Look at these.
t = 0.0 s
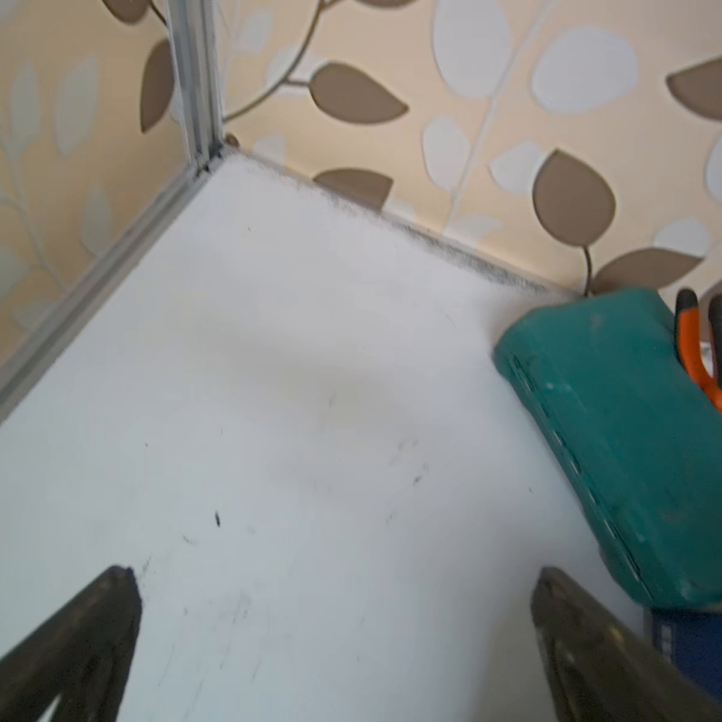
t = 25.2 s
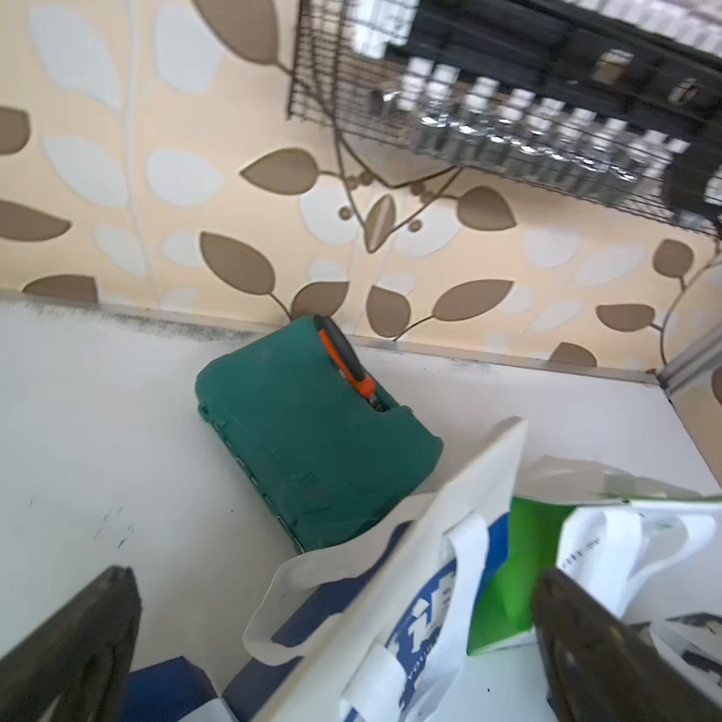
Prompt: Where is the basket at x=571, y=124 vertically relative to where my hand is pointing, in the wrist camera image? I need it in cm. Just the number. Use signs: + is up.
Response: 9.8

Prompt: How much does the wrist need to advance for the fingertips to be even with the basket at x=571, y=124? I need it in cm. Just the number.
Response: 23.4

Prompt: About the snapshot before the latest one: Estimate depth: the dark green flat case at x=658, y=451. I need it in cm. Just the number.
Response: 32.7

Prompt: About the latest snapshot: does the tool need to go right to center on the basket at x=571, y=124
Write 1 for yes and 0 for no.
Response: 1

